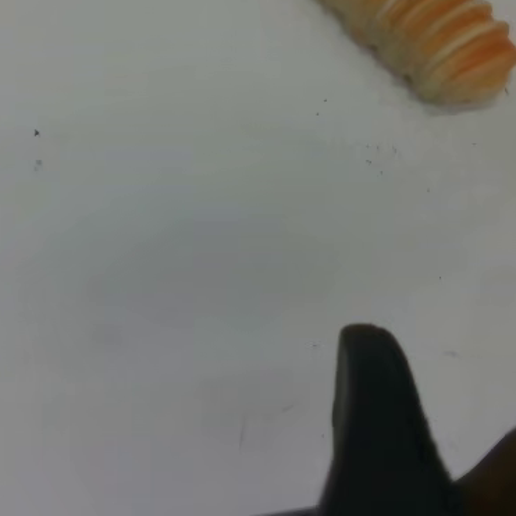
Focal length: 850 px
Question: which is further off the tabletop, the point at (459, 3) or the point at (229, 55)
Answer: The point at (459, 3).

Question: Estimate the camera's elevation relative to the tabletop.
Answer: 42.4 cm.

